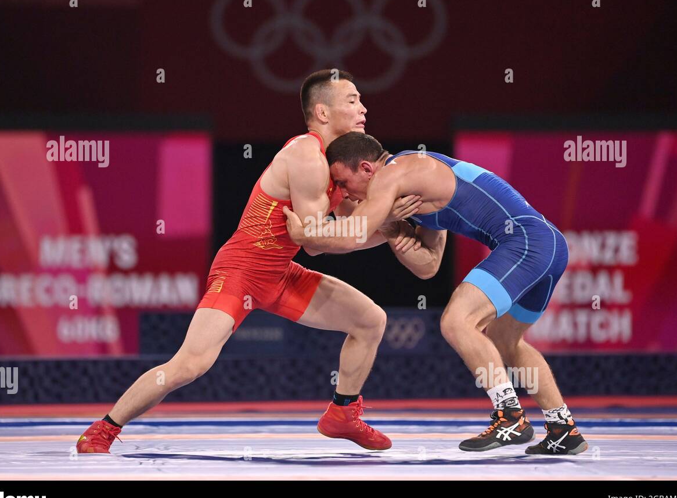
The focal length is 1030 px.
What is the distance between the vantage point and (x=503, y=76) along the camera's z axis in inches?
360

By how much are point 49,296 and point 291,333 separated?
2.23m

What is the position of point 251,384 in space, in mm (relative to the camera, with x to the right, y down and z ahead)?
(-592, 923, 7048)

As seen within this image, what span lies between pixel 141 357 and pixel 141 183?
1.96 m

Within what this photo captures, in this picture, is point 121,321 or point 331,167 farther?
point 121,321

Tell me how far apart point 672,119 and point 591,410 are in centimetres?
318

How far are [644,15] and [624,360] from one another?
357 centimetres

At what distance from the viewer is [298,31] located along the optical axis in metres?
9.02

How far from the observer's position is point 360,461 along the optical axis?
400 cm

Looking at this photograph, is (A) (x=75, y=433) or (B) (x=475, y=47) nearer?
(A) (x=75, y=433)

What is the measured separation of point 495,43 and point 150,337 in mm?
4088

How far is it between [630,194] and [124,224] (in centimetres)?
413

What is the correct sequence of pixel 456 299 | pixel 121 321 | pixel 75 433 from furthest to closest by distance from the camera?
1. pixel 121 321
2. pixel 75 433
3. pixel 456 299

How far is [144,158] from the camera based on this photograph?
8390mm

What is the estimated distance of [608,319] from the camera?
8331 mm

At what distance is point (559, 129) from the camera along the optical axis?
8464mm

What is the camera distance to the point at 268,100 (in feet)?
30.0

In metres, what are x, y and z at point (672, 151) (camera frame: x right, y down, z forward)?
(2.75, -0.80, 8.52)

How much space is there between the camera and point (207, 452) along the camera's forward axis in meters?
4.35

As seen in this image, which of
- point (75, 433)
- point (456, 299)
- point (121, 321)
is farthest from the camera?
point (121, 321)

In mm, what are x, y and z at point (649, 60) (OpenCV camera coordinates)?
(2779, -1682, 9259)

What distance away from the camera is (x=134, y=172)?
331 inches
